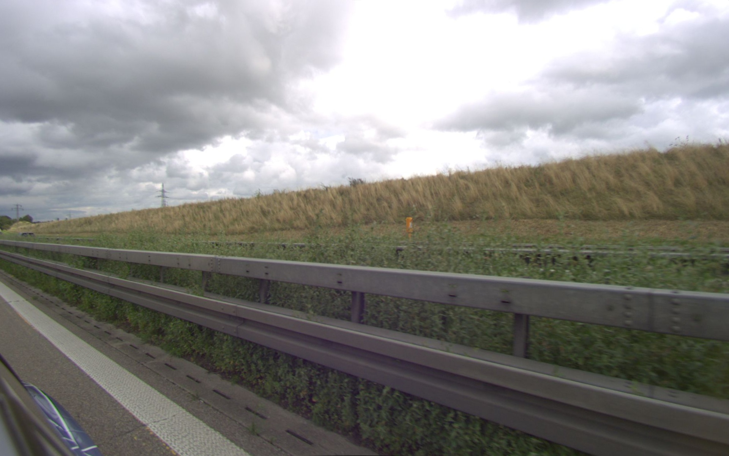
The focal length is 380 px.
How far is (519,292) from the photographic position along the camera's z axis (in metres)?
2.10

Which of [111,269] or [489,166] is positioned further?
[489,166]

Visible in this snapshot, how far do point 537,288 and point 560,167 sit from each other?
26502mm

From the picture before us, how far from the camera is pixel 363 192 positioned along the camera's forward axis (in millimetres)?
35626

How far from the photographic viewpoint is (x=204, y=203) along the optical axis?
5947cm

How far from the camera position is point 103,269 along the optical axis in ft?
24.8

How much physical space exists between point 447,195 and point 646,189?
11.9m

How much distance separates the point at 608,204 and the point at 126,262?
2225cm

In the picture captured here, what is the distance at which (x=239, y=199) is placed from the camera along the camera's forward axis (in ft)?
166

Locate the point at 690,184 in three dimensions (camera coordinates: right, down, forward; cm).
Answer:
(1661, -208, 1895)

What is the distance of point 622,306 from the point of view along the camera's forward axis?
5.81 ft

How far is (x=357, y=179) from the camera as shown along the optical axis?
39655 millimetres

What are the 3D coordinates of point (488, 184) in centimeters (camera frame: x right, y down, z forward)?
(933, -297, 2716)

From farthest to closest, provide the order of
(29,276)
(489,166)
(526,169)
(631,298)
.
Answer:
(489,166)
(526,169)
(29,276)
(631,298)

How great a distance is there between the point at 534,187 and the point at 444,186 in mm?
6959

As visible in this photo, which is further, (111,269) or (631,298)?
(111,269)

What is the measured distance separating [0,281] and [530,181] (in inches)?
1059

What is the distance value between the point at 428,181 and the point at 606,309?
30917 mm

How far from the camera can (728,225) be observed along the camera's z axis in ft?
53.7

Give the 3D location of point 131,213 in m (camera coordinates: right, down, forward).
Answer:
(-46.63, -2.61, 77.89)

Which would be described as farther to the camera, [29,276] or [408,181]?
[408,181]

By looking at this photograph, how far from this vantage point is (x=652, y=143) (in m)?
22.4

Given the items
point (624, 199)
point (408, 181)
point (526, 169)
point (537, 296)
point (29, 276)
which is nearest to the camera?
point (537, 296)
